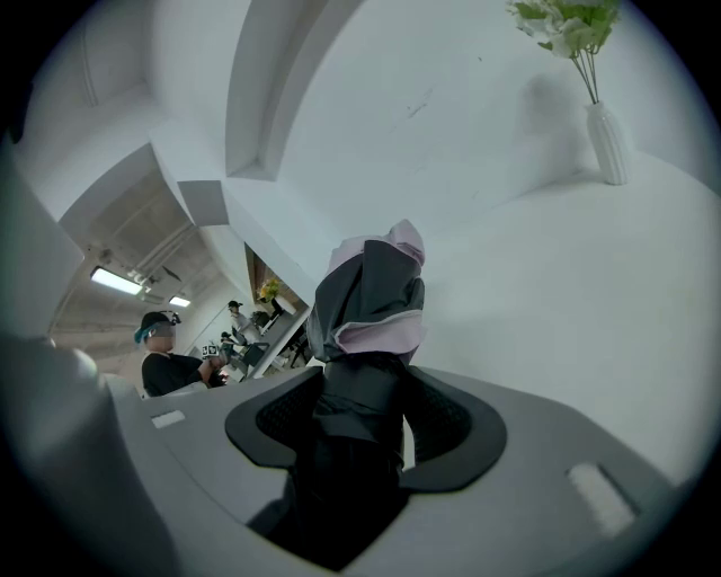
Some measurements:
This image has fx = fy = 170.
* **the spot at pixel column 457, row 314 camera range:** 0.22 meters
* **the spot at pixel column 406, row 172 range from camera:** 0.37 meters
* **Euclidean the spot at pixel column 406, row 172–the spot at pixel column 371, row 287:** 0.41 meters
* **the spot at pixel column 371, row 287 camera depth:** 0.11 meters
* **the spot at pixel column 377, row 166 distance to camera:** 0.40 meters
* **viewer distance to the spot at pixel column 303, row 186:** 0.59 meters
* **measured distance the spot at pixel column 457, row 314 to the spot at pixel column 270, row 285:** 1.38 meters
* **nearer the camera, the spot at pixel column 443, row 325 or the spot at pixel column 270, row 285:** the spot at pixel column 443, row 325
